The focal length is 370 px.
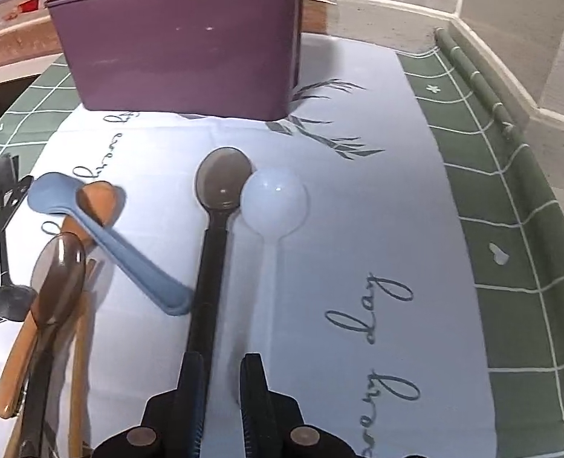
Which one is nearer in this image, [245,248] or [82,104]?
[245,248]

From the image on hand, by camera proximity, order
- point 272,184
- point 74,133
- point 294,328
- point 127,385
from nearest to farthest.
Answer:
point 127,385 → point 294,328 → point 272,184 → point 74,133

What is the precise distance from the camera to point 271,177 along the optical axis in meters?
0.215

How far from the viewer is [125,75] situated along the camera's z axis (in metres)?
0.245

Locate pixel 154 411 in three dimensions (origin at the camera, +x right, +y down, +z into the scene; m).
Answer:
(-0.032, 0.047, 0.083)

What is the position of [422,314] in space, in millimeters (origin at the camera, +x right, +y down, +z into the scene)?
(71, 40, 172)

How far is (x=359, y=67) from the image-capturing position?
33.3 centimetres

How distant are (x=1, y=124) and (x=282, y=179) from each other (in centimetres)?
27.1

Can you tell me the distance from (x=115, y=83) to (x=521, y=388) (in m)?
0.329

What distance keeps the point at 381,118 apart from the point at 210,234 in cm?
16.9

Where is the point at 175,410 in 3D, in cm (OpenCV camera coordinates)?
(-2.6, 4.5, 8.2)

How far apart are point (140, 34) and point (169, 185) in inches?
4.38

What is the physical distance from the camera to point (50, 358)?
142 mm

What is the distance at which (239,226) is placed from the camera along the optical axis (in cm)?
20.0

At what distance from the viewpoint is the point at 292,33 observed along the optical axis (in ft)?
0.719

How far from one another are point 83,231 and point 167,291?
6.6 cm

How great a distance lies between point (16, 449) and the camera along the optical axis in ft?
0.362

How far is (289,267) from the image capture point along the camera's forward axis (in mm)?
185

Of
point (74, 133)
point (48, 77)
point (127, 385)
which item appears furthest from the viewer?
point (48, 77)

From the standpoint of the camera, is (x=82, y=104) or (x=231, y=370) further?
(x=82, y=104)

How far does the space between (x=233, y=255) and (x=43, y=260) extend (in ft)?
0.343

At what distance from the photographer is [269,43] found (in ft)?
0.709

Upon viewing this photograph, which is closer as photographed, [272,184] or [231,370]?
[231,370]
